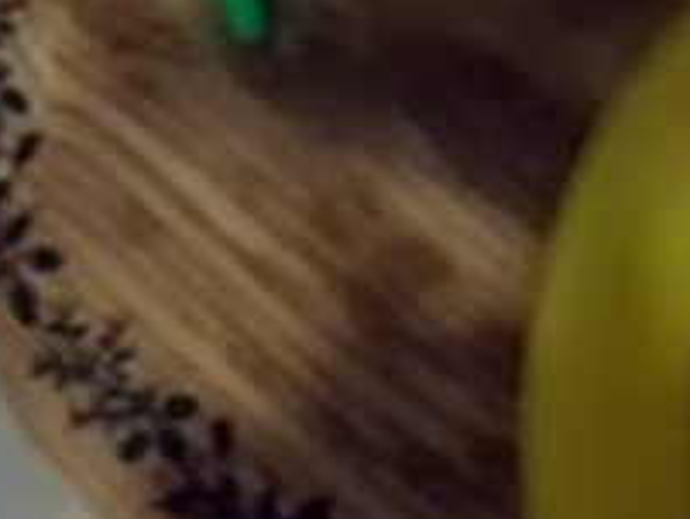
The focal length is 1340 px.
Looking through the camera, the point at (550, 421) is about 7.6 inches away.
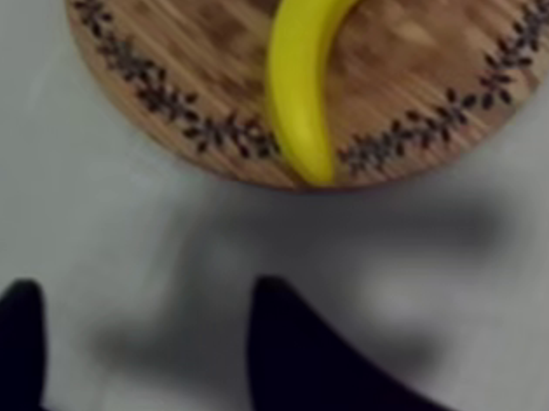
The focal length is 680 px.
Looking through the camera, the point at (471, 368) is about 12.9 inches away.
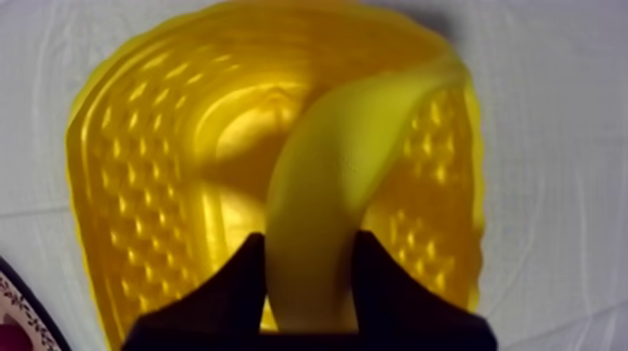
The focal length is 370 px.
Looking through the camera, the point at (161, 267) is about 7.4 inches away.
